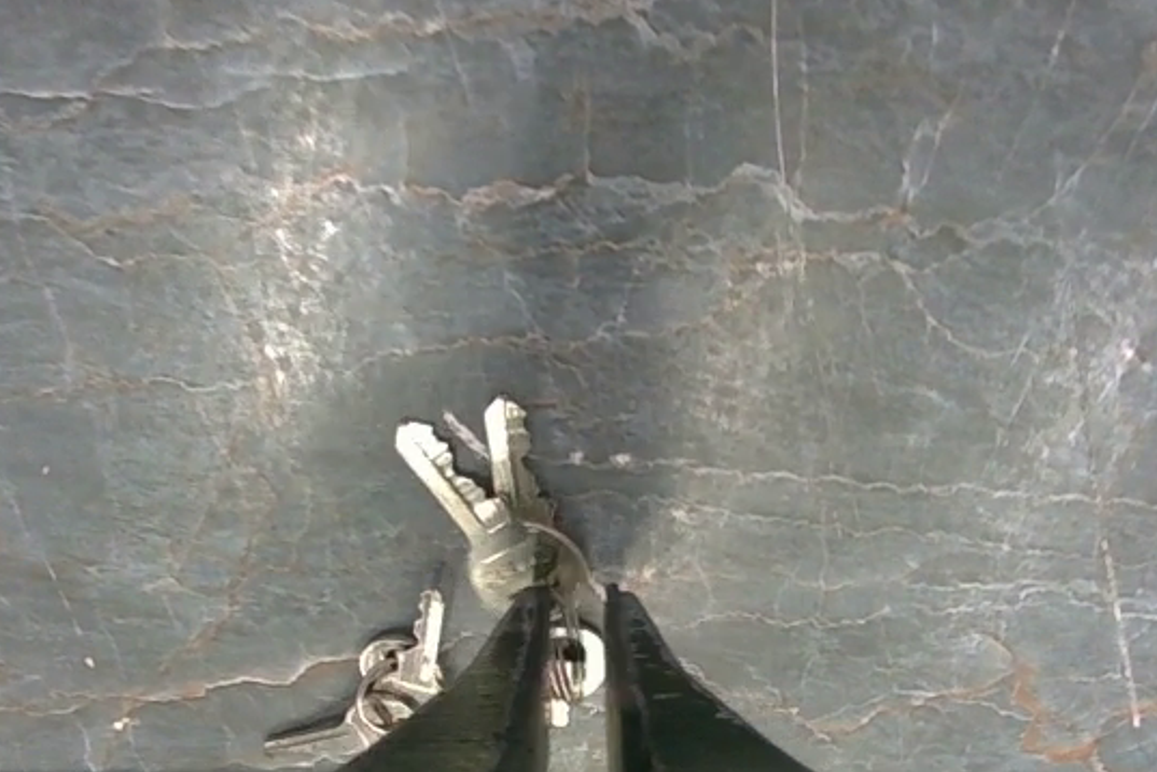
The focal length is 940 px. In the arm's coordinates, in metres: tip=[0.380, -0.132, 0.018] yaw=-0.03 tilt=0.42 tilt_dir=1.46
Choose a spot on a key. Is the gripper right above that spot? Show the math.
Key: pixel (481, 507)
Where the gripper would land: (576, 589)
Offset right in the picture ≈ -0.014 m
Offset up in the picture ≈ 0.016 m
Picture right, in the arm's axes = (cos(yaw), sin(yaw)) = (cos(-0.03), sin(-0.03)) = (1.000, -0.030)
Picture up, in the arm's axes = (-sin(yaw), cos(yaw)) = (0.030, 1.000)
Move = offset right * picture right + offset up * picture up = -0.014 * (1.000, -0.030) + 0.016 * (0.030, 1.000) = (-0.014, 0.016) m
Target = tip + move = (0.380, -0.132) + (-0.014, 0.016) = (0.366, -0.116) m
Length of the move = sqrt((-0.014)^2 + 0.016^2) = 0.021 m
Lined up (within 0.02 m)? 0.021 >= 0.02, so no
